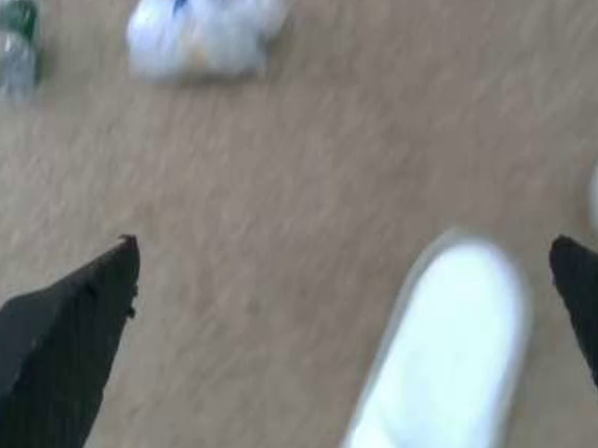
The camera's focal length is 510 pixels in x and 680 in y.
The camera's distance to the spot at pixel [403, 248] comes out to 0.371 m.
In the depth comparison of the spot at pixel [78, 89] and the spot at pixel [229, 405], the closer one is the spot at pixel [229, 405].
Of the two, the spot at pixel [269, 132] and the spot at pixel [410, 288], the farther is the spot at pixel [269, 132].
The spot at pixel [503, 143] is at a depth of 0.382 m.
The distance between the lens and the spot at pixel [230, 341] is 0.377 m.
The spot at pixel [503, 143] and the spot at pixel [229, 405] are 0.252 m apart.
